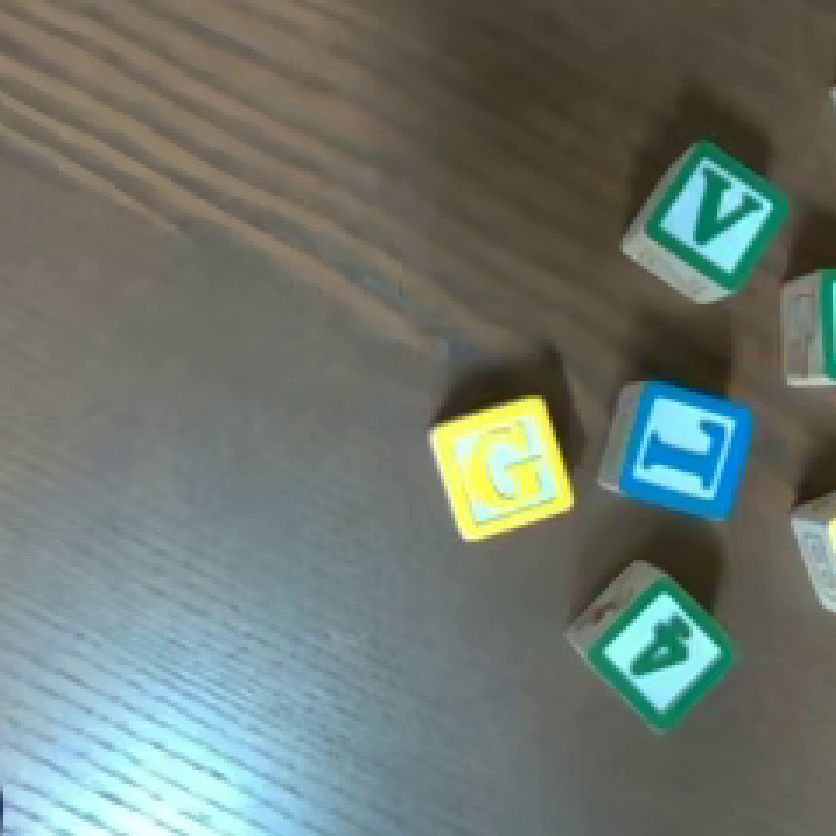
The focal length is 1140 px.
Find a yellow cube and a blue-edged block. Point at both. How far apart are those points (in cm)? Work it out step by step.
Yellow cube: pixel (494, 449), depth ≈ 28.7 cm
Blue-edged block: pixel (683, 435), depth ≈ 29.2 cm
Offset across the image ≈ 4.8 cm
Depth offset = 29.2 - 28.7 = 0.5 cm
Distance = √(offset across the image² + depth offset²) = √(4.8² + 0.5²) = 4.8 cm
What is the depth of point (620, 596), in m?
0.302
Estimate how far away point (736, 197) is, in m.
0.296
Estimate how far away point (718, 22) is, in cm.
32.9
